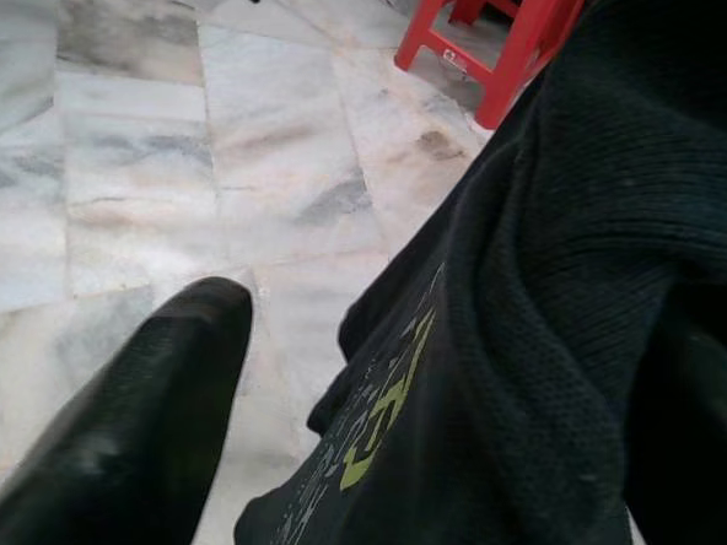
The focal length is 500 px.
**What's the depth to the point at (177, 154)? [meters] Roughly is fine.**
About 1.01 m

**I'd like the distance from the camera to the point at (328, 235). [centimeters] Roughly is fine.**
About 99 cm

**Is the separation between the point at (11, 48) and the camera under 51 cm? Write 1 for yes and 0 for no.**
0

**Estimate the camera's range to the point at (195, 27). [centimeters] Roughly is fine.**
About 118 cm

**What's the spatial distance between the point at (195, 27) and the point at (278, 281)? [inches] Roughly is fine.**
About 27 in

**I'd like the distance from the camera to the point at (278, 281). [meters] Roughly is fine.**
About 0.93 m

